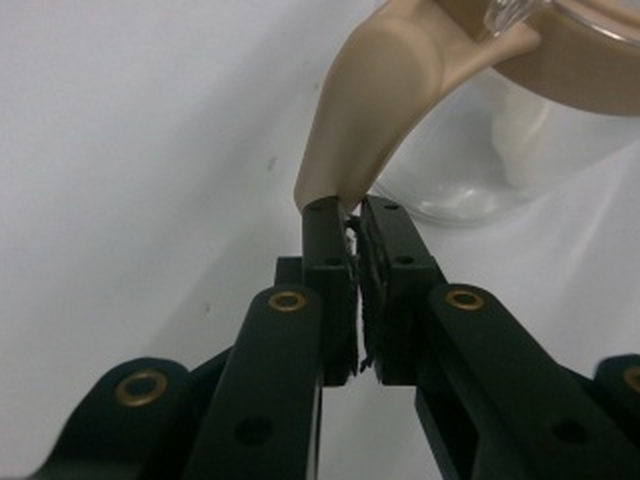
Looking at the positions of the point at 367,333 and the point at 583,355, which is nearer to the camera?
the point at 367,333

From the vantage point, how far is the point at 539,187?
0.541 ft

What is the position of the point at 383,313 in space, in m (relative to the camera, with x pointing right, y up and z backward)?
(0.012, -0.014, -0.083)

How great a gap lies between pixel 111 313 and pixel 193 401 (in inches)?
3.41

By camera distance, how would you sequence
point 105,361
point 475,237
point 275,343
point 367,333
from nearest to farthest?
1. point 275,343
2. point 367,333
3. point 105,361
4. point 475,237

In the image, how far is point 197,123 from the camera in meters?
0.155

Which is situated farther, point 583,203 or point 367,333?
point 583,203

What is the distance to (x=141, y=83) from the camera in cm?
15.6

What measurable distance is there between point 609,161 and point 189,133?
0.164 metres

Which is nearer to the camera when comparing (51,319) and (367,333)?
(367,333)

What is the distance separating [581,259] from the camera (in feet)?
0.522

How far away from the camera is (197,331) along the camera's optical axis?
5.35 inches

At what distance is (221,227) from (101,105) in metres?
0.062

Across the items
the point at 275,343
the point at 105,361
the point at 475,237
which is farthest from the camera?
the point at 475,237

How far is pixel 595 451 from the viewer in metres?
0.047

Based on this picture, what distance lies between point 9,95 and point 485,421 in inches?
6.91

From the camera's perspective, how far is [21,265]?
0.440ft

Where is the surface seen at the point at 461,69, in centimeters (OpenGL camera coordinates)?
(2.7, 3.3, -8.3)

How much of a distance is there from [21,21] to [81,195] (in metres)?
0.074

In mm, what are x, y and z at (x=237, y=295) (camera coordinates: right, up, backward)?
(-27, -18, -141)

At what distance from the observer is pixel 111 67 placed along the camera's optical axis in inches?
6.16

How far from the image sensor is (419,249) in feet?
0.288

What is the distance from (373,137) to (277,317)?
4.8cm
